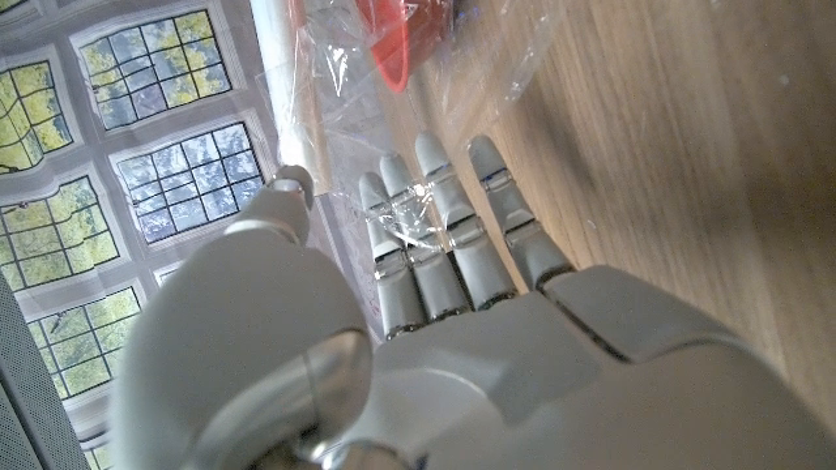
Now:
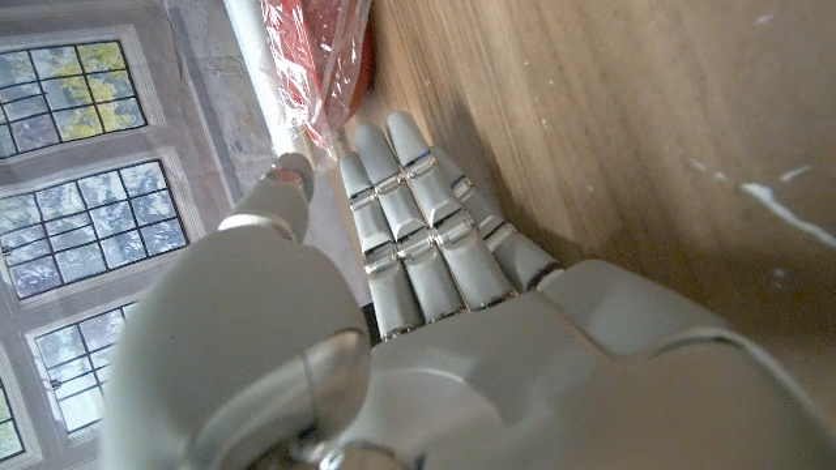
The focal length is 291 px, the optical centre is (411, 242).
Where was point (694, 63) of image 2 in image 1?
out of view
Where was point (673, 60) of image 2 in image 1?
out of view
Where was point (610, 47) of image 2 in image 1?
out of view
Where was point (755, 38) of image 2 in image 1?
out of view
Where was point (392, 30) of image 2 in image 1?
out of view
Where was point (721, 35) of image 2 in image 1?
out of view
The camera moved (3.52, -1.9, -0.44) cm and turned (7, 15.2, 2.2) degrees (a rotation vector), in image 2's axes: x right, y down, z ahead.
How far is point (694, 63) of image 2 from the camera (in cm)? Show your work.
Match in image 1: out of view, so can't triangulate
Estimated depth: about 5.4 cm
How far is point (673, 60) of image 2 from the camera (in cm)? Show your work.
Match in image 1: out of view, so can't triangulate
Estimated depth: about 5.7 cm
